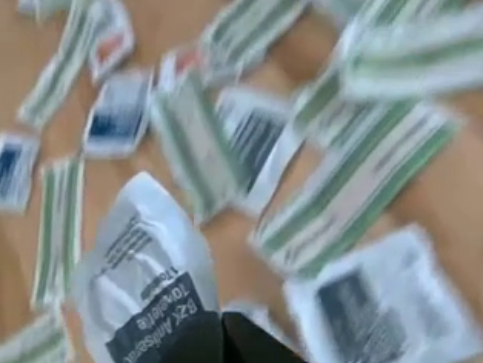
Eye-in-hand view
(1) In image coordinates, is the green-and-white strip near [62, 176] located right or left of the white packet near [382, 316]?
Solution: left
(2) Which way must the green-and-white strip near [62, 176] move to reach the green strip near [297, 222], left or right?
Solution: right
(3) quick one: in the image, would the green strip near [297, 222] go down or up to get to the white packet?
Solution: down
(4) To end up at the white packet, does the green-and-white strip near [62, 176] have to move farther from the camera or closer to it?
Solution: closer
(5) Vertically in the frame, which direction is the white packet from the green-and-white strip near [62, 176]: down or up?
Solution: down
